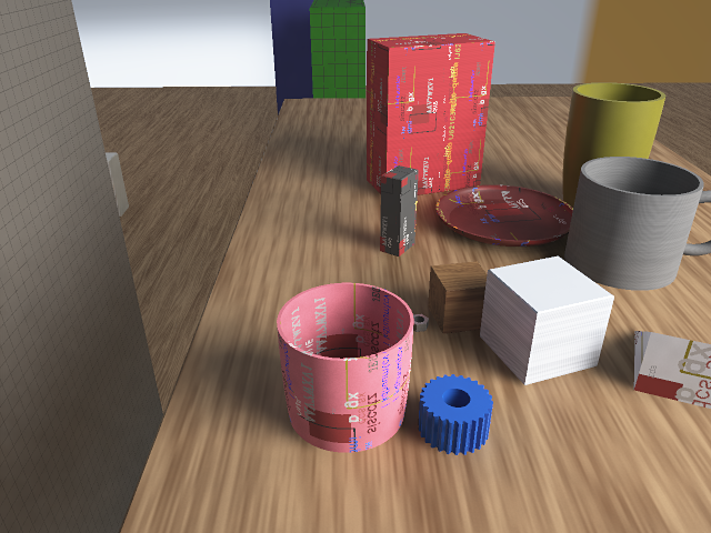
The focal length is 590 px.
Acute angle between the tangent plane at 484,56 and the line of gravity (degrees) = 0
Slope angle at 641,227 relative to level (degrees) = 90
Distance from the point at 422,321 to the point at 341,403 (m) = 0.143
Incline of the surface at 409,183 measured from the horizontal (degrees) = 89
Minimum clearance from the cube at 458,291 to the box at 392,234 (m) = 0.083
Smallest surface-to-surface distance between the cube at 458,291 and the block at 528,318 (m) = 0.007
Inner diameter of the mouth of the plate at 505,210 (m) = 0.132
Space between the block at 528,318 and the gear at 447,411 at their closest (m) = 0.043
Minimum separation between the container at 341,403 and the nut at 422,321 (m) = 0.057
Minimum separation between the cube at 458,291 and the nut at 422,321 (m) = 0.007
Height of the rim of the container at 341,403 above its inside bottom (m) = 0.061
